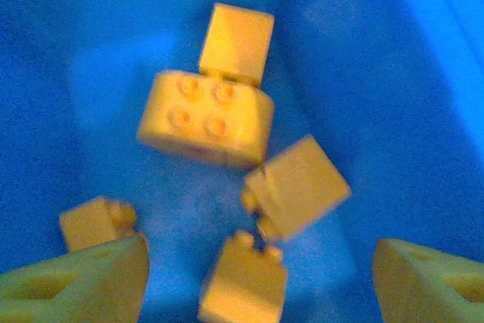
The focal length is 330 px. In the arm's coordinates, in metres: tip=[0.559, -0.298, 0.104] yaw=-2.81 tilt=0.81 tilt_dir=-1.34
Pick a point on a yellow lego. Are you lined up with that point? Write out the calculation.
Yellow lego: pixel (241, 304)
Where the gripper would land if lowered straight down: (245, 253)
Gap right in the picture ≈ -0.001 m
Gap up in the picture ≈ -0.020 m
Picture right, in the arm's axes = (cos(yaw), sin(yaw)) = (cos(-2.81), sin(-2.81)) = (-0.946, -0.326)
Picture up, in the arm's axes = (-sin(yaw), cos(yaw)) = (0.326, -0.946)
Move = gap right · picture right + gap up · picture up = -0.001 · (-0.946, -0.326) + (-0.020) · (0.326, -0.946) = (-0.006, 0.019) m
New position = tip + move = (0.559, -0.298) + (-0.006, 0.019) = (0.553, -0.279) m
Distance to move = √((-0.006)² + 0.019²) = 0.01992 m
Lined up (within 0.02 m)? 0.01992 < 0.02, so yes
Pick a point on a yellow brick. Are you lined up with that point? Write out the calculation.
Yellow brick: pixel (235, 48)
Where the gripper would land if lowered straight down: (245, 253)
Gap right in the picture ≈ -0.008 m
Gap up in the picture ≈ 0.098 m
Picture right, in the arm's axes = (cos(yaw), sin(yaw)) = (cos(-2.81), sin(-2.81)) = (-0.946, -0.326)
Picture up, in the arm's axes = (-sin(yaw), cos(yaw)) = (0.326, -0.946)
Move = gap right · picture right + gap up · picture up = -0.008 · (-0.946, -0.326) + 0.098 · (0.326, -0.946) = (0.040, -0.090) m
New position = tip + move = (0.559, -0.298) + (0.040, -0.090) = (0.599, -0.388) m
Distance to move = √(0.040² + (-0.090)²) = 0.098 m
Lined up (within 0.02 m)? 0.098 ≥ 0.02, so no
